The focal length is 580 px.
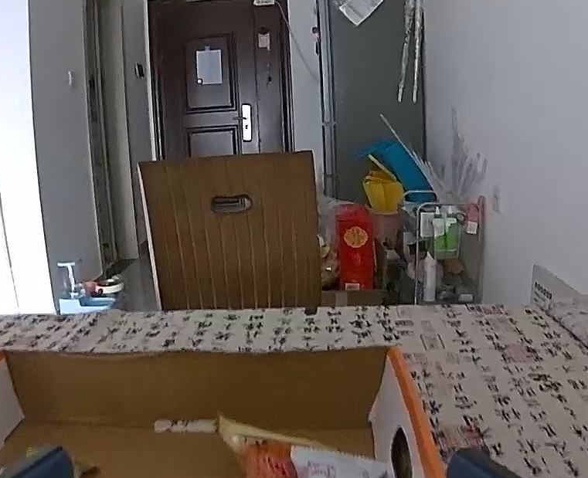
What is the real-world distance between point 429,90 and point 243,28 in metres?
2.288

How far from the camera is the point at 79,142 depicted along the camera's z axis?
10.622 ft

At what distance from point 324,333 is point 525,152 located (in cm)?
124.1

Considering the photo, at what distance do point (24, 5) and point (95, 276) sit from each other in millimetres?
1707

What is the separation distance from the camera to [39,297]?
9.140 feet

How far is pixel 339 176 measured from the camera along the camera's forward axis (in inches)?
123.20

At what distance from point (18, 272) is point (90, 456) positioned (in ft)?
8.803

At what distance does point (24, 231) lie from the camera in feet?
8.903

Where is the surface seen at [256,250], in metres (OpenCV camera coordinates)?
(-0.083, 0.025, 1.269)

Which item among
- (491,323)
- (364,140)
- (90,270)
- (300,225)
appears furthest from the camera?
(90,270)

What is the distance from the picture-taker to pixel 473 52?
2100 mm

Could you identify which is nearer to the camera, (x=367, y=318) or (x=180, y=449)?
(x=180, y=449)

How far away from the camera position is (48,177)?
2.808 m

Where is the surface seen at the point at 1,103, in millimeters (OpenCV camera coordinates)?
(-1449, -726, 2581)

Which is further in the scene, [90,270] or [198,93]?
[198,93]

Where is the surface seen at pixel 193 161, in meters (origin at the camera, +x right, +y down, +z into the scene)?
(-0.221, -0.174, 1.264)

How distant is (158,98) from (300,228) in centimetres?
383.0

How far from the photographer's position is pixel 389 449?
1.189 ft

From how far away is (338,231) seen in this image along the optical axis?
6.391 ft

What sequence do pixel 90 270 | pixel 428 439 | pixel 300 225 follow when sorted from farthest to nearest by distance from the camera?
pixel 90 270
pixel 300 225
pixel 428 439

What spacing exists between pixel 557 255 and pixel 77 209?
264.1 cm

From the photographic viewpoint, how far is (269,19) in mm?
4609

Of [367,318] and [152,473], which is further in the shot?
[367,318]
